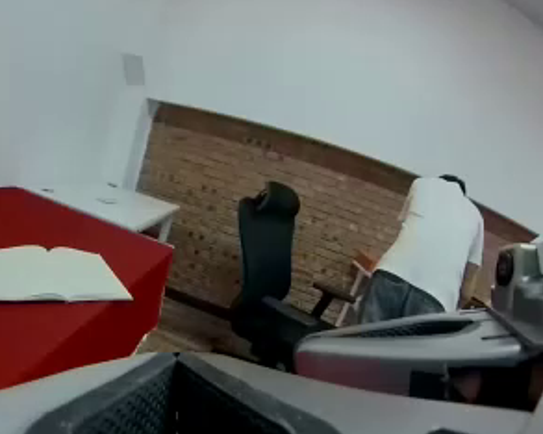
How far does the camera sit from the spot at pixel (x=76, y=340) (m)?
0.368 metres
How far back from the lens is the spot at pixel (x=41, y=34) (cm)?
77.5 centimetres
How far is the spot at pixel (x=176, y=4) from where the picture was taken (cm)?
167.8 centimetres
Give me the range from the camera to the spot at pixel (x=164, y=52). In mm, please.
1708 millimetres
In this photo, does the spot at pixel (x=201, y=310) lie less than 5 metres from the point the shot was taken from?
yes
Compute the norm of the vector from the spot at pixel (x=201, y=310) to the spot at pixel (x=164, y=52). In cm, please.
196.3 centimetres
